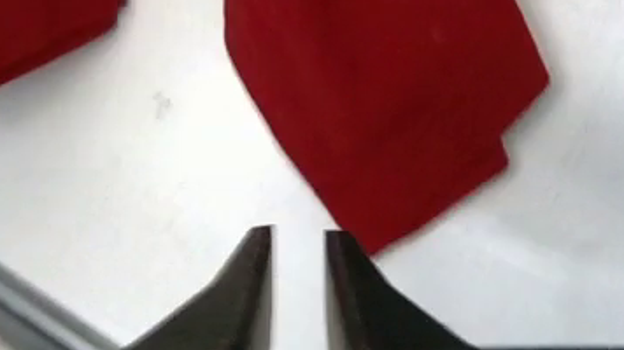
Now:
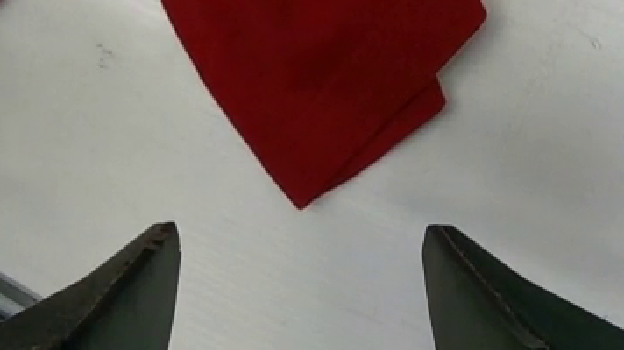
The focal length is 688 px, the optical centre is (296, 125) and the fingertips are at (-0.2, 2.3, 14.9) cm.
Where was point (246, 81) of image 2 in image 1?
[315, 138]
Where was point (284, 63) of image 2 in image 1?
[354, 123]
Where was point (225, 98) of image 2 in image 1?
[296, 153]
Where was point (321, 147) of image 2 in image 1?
[390, 201]
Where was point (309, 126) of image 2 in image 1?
[379, 181]
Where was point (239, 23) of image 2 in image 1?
[308, 85]
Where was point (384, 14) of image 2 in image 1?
[451, 78]
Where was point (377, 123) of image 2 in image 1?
[443, 180]
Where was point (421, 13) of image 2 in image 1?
[485, 77]
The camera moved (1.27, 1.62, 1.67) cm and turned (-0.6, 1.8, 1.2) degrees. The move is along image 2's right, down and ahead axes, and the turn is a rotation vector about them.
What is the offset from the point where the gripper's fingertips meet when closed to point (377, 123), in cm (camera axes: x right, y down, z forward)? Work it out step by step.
Match in image 1: (443, 180)
Lens distortion: small
Without the rotation = (443, 180) rotated by (0.6, -1.8, -1.2) degrees = (421, 170)
Disparity in y = 170 - 123 = 47 px
Pixels from centre = 170 - 125 = 45 px
Depth = (focal length * move down - pixels from centre * move ahead) / disparity = (688 * 1.62 - 45 * 1.67) / 47 = (1114.56 - 75.15) / 47 = 1039.41 / 47 = 22.1 cm
Right of the camera = (x - centre x) * depth / focal length = (377 - 296) * 22.1 / 688 = 2.6 cm
Down from the camera = (y - centre y) * depth / focal length = (123 - 125) * 22.1 / 688 = -0.1 cm
From the fingertips = (right, down, depth) - fingertips = (2.6, -0.1, 22.1) - (-0.2, 2.3, 14.9) = (2.8, -2.4, 7.2) cm
Would the fingertips close on that exact spot? no
